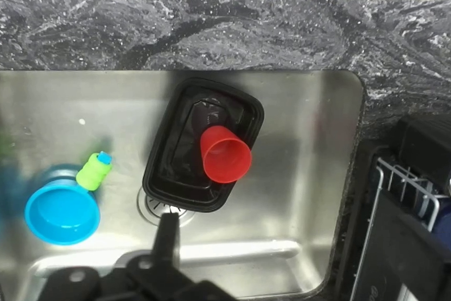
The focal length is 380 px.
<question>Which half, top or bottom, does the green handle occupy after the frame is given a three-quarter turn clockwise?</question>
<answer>bottom</answer>
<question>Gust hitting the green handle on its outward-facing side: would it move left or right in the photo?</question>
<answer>right</answer>
